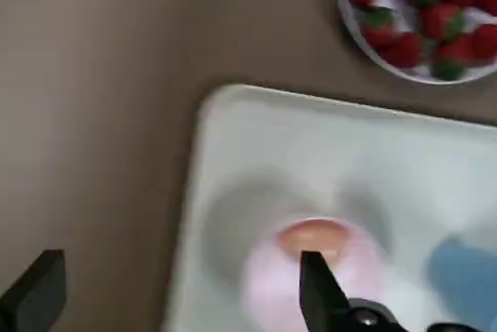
Q: Find the depth of the pink bowl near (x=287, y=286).
A: 14.2 inches
Q: Need the left-right offset of the pink bowl wrt the fingertips.
A: Right: 3.1 inches
Q: In this image, how far are the gripper's fingertips from the egg?
A: 9.0 inches
Q: In the wrist cam view, is the pink bowl up or down from where the gripper points, and by how much?
A: Down: 4.6 inches
